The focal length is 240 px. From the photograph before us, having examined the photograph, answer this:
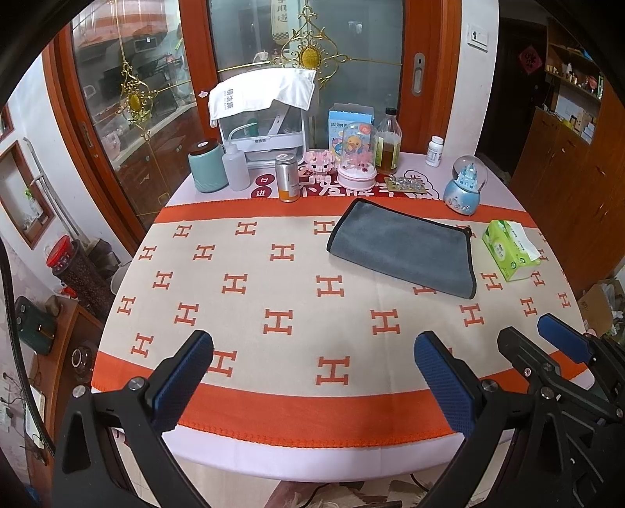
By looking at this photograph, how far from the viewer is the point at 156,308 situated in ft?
1.317

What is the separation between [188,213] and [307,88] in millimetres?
459

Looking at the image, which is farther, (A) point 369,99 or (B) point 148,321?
(A) point 369,99

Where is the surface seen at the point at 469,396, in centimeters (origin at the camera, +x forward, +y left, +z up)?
(6.2, -5.6, -4.7)

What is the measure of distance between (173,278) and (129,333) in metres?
0.155

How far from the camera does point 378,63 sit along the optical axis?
550 mm

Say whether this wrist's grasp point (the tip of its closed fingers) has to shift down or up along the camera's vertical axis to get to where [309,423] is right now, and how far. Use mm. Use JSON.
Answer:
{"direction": "down", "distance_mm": 185}

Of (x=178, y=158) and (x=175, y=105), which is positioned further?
(x=178, y=158)

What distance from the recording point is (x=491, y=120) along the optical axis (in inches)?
82.65

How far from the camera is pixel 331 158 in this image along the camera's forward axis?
1.955ft

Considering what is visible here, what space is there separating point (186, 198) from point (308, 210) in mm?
378

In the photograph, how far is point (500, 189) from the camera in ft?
2.061

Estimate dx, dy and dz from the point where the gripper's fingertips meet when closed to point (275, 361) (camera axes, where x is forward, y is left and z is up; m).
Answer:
(0.212, 0.053, -0.112)

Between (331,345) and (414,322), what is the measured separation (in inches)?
5.68

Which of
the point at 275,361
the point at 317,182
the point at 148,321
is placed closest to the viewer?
the point at 275,361

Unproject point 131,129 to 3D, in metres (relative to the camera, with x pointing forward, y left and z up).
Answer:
(0.710, 0.789, 0.593)

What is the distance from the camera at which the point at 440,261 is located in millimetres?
429

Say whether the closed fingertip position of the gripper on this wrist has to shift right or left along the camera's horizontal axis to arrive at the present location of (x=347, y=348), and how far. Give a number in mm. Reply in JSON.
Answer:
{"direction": "right", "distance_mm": 57}

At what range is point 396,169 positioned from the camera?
25.63 inches

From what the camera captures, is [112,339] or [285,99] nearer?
[112,339]

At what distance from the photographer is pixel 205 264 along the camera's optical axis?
466 mm

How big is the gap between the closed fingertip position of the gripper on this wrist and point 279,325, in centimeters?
26.2

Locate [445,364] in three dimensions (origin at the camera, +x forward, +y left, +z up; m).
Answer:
(0.082, -0.055, -0.041)

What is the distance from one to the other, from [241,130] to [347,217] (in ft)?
1.324

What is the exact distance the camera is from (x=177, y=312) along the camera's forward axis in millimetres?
397

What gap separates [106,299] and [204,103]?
1310mm

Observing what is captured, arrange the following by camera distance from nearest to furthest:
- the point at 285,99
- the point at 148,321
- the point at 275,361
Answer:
the point at 275,361 → the point at 148,321 → the point at 285,99
